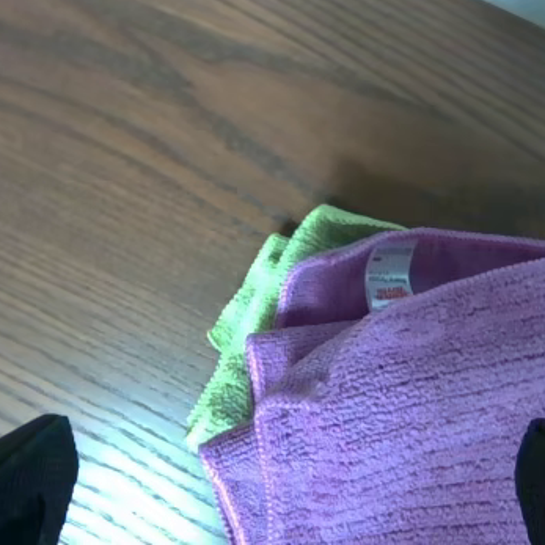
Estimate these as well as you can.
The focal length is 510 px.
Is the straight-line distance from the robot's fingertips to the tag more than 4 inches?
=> yes
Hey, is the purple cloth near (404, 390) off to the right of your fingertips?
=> yes
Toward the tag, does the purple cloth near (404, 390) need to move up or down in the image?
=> up
